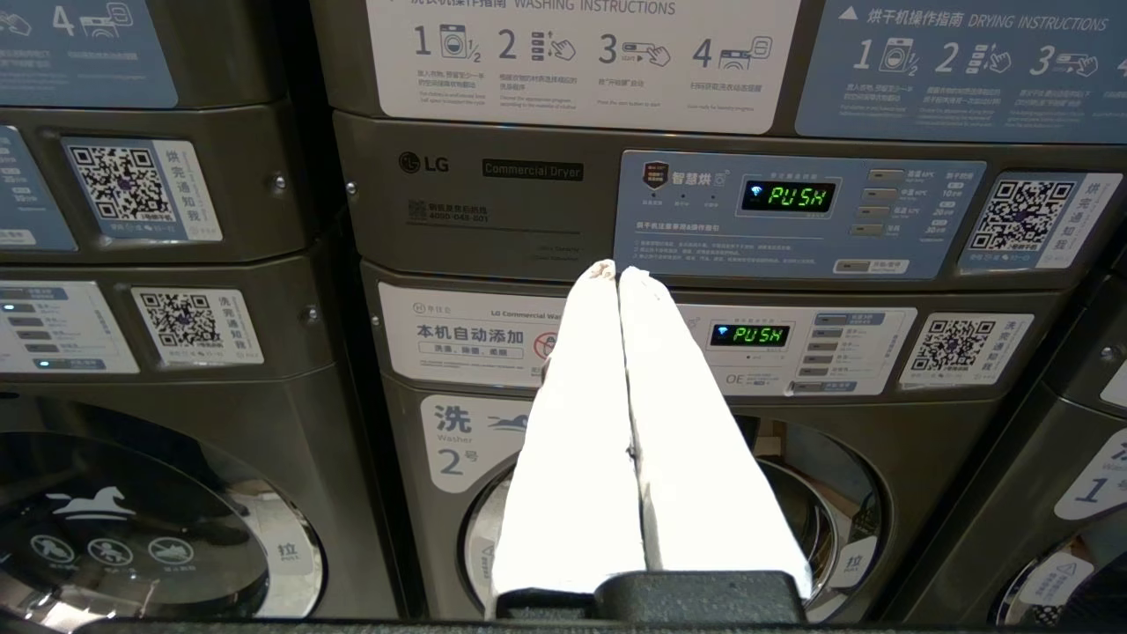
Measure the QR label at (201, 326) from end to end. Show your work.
Actual span ~ 9.8 cm
Endpoints: (147, 326), (253, 326)
Apparent span = 253 - 147 = 106 px
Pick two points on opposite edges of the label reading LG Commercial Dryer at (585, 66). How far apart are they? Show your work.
Actual span ~ 28.5 cm
Endpoints: (376, 66), (784, 66)
Apparent span = 784 - 376 = 408 px
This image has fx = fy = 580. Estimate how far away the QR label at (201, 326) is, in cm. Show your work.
Depth = focal length * actual span / apparent span = 580 * 9.8 / 106 = 53.6 cm
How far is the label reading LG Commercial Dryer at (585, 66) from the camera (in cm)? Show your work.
Depth = focal length * actual span / apparent span = 580 * 28.5 / 408 = 40.5 cm
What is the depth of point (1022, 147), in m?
0.433
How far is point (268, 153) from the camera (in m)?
0.469
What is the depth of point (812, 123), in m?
0.418
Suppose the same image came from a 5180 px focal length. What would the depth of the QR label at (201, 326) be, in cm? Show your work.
Depth = focal length * actual span / apparent span = 5180 * 9.8 / 106 = 478.9 cm
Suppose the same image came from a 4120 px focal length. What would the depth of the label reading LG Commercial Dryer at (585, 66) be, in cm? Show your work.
Depth = focal length * actual span / apparent span = 4120 * 28.5 / 408 = 287.8 cm
